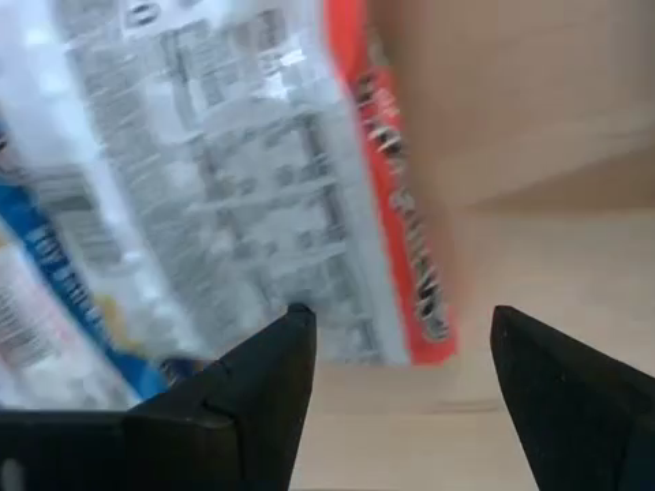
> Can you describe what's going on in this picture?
Two black gripper fingers reach in from the bottom of the frame, above a pale tan surface. On the left are shiny printed packets, one silvery-white with a red-orange edge and another with blue and white on it. The picture is blurry, so the printing is hard to read.
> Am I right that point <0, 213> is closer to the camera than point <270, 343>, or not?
no
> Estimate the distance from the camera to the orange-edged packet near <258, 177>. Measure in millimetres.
99 mm
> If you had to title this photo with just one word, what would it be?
Packaging
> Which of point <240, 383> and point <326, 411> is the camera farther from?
point <326, 411>
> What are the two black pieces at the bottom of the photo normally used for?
Gripping and picking things up
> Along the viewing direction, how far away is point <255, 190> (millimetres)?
100 mm
